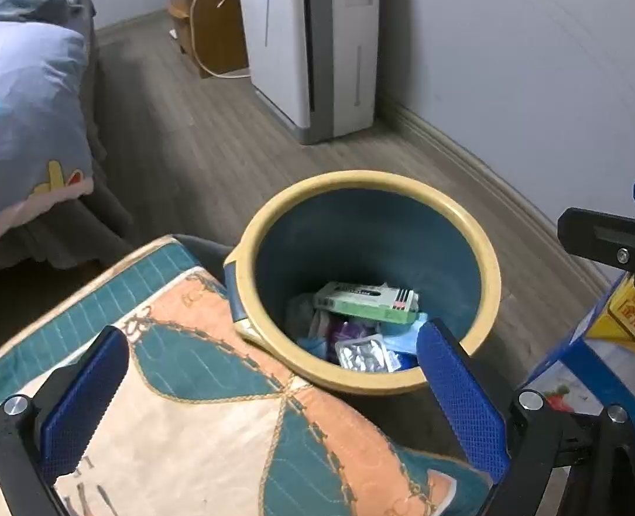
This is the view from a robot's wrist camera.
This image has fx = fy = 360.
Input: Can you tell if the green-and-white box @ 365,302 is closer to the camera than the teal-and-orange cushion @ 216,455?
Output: no
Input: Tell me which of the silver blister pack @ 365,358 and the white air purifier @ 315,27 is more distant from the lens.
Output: the white air purifier
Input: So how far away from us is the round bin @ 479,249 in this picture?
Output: about 34.7 centimeters
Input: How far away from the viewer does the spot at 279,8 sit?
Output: about 67.9 centimeters
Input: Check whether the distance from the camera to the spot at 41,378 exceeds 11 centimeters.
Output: yes
